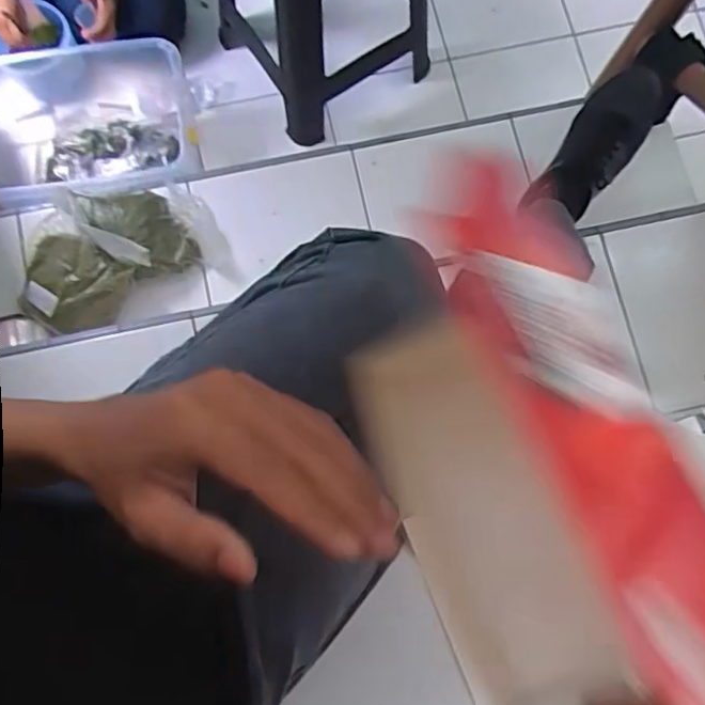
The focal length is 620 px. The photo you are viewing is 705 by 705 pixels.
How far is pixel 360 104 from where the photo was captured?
1344mm

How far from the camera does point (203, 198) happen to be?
108.4cm

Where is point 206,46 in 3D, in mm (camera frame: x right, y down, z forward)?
(-307, -643, 1311)

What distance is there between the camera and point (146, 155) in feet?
4.12

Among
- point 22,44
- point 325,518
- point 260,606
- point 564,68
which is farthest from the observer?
point 564,68

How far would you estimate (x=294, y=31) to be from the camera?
45.35 inches

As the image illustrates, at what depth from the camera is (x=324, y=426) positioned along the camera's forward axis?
10.56 inches

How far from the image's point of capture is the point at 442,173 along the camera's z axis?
106.5cm

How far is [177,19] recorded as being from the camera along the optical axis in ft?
4.08

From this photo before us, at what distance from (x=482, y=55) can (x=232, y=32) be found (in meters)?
0.56

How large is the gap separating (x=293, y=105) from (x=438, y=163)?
41.1cm

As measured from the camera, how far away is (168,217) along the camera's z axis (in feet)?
3.33

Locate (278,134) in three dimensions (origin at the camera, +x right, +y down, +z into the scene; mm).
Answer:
(-158, -466, 1330)

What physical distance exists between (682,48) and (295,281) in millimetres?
856

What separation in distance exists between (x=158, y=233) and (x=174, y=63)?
1.156 feet

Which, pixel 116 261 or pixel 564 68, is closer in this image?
pixel 116 261

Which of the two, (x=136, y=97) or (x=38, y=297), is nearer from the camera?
(x=38, y=297)

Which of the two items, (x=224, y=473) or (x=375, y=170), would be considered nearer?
(x=224, y=473)

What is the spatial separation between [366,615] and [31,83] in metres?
1.18

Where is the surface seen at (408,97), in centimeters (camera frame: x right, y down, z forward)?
(12.4, -56.6, 138.5)

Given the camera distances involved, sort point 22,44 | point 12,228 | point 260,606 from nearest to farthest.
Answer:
point 260,606 → point 12,228 → point 22,44

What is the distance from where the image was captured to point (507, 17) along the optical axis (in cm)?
140.8

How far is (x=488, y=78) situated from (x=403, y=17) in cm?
27.3
